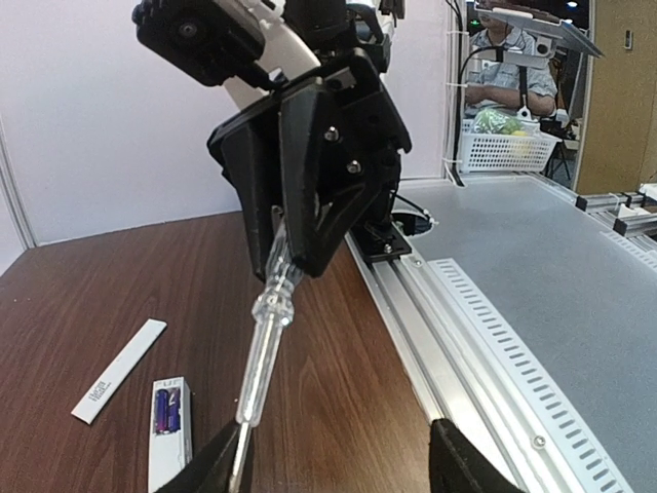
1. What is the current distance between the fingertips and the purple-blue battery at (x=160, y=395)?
9.0 inches
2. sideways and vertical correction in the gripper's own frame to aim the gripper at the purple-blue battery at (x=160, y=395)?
left: 6.0 inches and down: 4.9 inches
